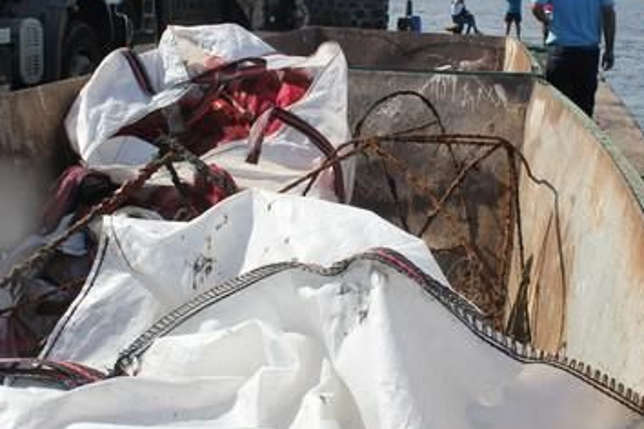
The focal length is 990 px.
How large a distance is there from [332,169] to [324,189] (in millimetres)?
90

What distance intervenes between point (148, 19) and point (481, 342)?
322 inches

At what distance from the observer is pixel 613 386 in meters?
2.07

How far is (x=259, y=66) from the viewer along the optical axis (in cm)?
516

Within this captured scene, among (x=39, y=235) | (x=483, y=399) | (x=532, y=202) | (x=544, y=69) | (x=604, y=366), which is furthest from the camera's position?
(x=544, y=69)

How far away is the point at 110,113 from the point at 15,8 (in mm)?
4397

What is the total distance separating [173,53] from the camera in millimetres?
5213

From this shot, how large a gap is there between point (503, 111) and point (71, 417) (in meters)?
3.80

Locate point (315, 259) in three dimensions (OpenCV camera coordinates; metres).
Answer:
(-0.02, 0.12, 2.65)

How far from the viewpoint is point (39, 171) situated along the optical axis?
176 inches

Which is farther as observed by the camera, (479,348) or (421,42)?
(421,42)

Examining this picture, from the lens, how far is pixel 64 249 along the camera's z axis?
143 inches

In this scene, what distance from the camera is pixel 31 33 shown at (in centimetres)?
823

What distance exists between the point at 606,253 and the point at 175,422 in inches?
60.6

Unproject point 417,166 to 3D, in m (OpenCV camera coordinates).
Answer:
(0.51, -0.26, 5.24)

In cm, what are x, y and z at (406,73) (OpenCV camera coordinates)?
(48, -81, 564)

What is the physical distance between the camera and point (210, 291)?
253 centimetres

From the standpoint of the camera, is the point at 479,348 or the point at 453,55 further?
the point at 453,55

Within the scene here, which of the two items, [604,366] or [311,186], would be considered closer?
[604,366]

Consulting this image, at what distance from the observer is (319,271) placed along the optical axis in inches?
93.3

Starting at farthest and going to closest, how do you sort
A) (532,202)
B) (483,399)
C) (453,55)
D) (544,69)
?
(453,55) > (544,69) > (532,202) > (483,399)

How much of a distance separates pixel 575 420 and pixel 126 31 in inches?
315

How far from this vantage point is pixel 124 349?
2.62 m
